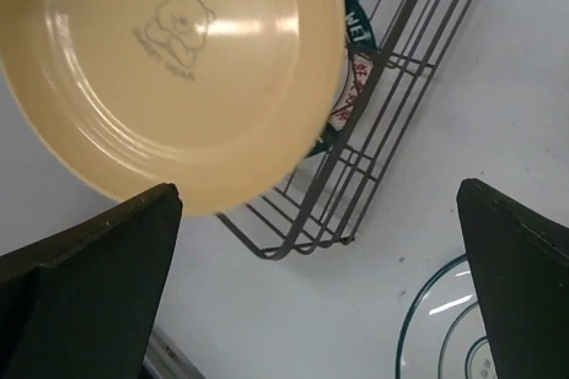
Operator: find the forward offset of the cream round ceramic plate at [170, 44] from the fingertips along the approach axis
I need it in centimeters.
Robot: 12.1 centimetres
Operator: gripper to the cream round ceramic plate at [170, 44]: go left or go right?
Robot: left
